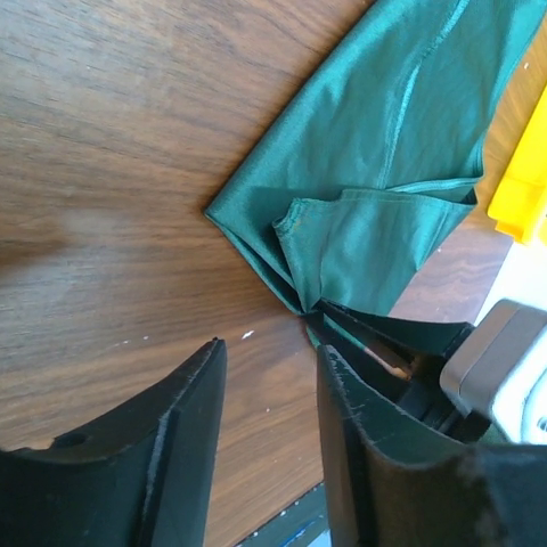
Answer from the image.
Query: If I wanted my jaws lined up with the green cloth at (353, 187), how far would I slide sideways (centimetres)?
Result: right 4.5 cm
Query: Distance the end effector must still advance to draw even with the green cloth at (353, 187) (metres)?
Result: approximately 0.141 m
